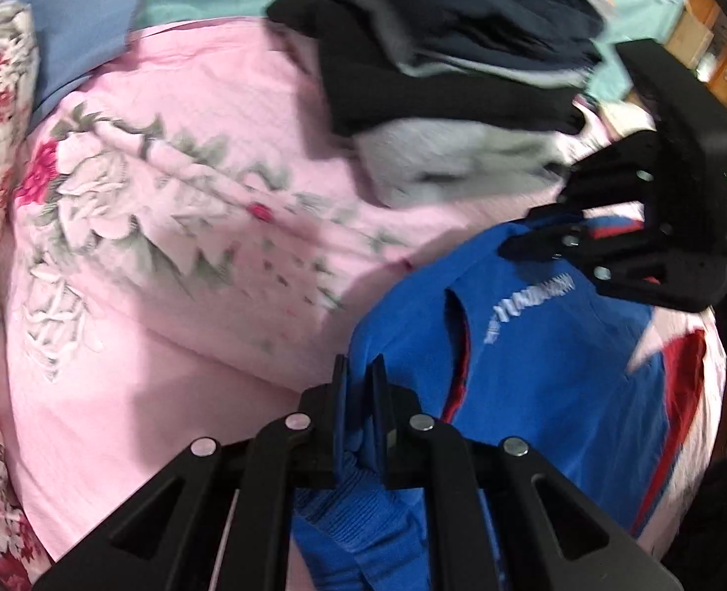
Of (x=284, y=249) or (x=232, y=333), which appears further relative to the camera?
(x=284, y=249)

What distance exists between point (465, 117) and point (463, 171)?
35 mm

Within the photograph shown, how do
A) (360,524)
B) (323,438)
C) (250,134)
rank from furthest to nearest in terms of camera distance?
(250,134)
(360,524)
(323,438)

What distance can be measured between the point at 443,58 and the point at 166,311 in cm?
19.7

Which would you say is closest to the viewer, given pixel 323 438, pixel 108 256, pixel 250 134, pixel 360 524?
pixel 323 438

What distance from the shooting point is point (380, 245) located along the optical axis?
180mm

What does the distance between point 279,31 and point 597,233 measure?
307mm

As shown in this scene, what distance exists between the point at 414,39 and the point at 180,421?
218 millimetres

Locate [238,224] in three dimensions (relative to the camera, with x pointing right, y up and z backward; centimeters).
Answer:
(-6.9, 3.9, -15.7)

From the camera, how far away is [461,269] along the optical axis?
15.5 centimetres

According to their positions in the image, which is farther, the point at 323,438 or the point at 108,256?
the point at 108,256

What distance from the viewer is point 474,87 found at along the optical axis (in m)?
0.14

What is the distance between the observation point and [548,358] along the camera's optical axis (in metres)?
0.17

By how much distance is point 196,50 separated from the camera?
0.577ft

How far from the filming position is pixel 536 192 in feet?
0.85

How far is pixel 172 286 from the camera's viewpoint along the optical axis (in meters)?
0.14

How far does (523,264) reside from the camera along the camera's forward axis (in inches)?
6.81

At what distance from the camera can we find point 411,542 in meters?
0.11

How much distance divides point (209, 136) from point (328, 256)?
12.0 centimetres

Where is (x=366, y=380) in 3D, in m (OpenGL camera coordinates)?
(0.001, -0.034, -0.119)

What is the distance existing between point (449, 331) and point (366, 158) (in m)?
0.10

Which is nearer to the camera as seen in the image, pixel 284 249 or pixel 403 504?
pixel 403 504

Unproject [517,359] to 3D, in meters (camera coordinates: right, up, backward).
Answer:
(0.089, -0.037, -0.159)
